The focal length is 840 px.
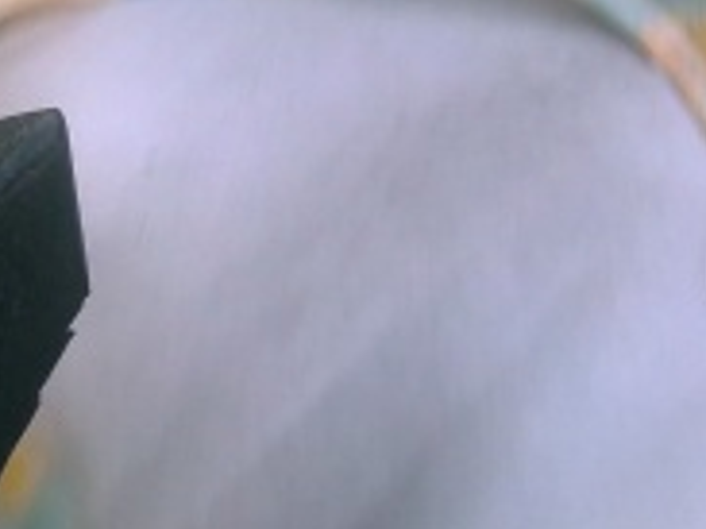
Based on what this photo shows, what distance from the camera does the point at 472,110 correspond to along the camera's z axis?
0.174m

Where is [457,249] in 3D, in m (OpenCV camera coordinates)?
(0.020, -0.003, 0.160)

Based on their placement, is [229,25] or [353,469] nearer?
[353,469]

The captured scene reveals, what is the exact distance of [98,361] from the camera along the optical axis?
0.473 ft

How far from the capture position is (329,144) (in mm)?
167

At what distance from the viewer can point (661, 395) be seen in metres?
0.153

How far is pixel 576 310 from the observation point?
0.158 m

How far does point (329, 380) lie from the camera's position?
0.147 meters

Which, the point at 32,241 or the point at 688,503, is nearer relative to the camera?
the point at 32,241

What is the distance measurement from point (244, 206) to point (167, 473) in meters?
0.050

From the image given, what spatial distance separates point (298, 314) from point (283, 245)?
0.046 ft

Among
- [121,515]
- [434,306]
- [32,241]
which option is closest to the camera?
[32,241]

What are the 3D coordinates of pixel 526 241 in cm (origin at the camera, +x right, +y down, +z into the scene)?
(3.4, -0.5, 16.2)

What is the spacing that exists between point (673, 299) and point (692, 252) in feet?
0.039

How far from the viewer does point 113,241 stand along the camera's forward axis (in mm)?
153

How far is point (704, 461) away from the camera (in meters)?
0.149

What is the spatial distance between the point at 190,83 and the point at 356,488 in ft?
0.282

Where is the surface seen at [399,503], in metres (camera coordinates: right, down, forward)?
(0.008, 0.039, 0.140)

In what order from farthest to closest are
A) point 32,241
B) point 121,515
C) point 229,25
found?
point 229,25 → point 121,515 → point 32,241

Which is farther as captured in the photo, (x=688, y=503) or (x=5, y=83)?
(x=5, y=83)

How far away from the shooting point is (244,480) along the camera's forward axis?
0.138 meters

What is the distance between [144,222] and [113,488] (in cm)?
4.8

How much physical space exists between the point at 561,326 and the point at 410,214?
0.035m
